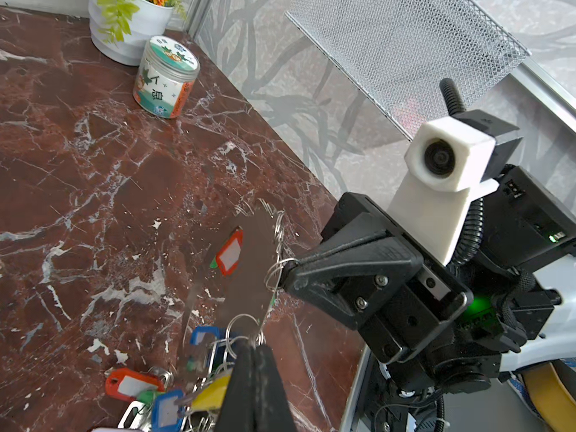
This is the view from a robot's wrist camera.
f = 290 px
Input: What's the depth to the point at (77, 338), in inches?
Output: 9.1 in
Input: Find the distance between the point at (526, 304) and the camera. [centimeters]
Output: 27.6 cm
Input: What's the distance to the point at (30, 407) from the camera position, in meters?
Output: 0.195 m
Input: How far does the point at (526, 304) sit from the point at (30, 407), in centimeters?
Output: 40.2 cm
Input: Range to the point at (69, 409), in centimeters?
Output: 20.8 cm
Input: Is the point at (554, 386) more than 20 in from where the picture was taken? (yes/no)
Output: yes
